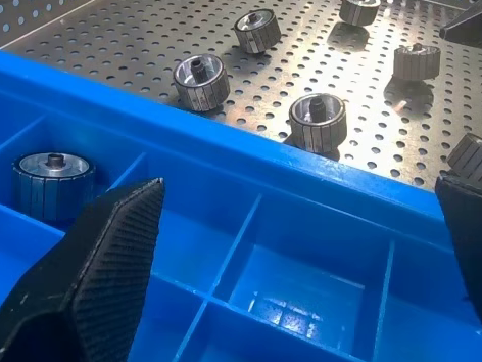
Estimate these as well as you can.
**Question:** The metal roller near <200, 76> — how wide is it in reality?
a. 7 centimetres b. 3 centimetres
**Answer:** b.

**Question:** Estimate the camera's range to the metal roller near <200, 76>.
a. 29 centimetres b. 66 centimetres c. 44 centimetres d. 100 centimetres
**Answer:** a.

